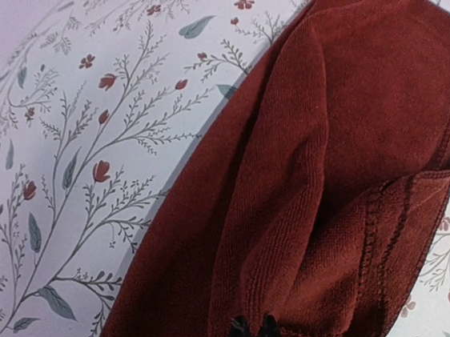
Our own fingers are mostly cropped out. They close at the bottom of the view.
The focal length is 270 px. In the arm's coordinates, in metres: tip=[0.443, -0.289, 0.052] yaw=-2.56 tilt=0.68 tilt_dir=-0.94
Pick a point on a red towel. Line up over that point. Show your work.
Red towel: at (299, 216)
Where the gripper would land: (258, 303)
Offset right in the image: about 0.020 m
Offset up in the image: about 0.045 m
Image right, in the arm's axes = (cos(yaw), sin(yaw)) = (cos(-2.56), sin(-2.56)) = (-0.836, -0.549)
Image up, in the arm's axes = (-sin(yaw), cos(yaw)) = (0.549, -0.836)
Move = offset right * image right + offset up * image up = 0.020 * (-0.836, -0.549) + 0.045 * (0.549, -0.836) = (0.008, -0.049) m
New position = tip + move = (0.443, -0.289) + (0.008, -0.049) = (0.451, -0.338) m
Distance to move = sqrt(0.008^2 + (-0.049)^2) = 0.050 m
Already lined up (within 0.02 m)? 0.050 >= 0.02, so no
